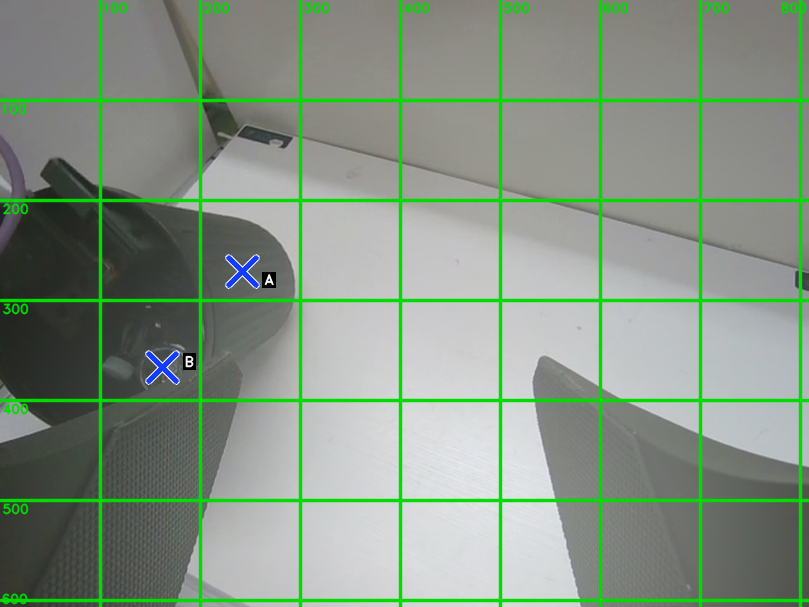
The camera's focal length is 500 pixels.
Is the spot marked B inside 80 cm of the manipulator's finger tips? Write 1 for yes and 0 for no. 1
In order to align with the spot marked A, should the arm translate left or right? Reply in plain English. I'd say left.
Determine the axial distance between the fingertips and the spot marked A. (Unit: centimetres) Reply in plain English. 26.9 cm along the approach axis.
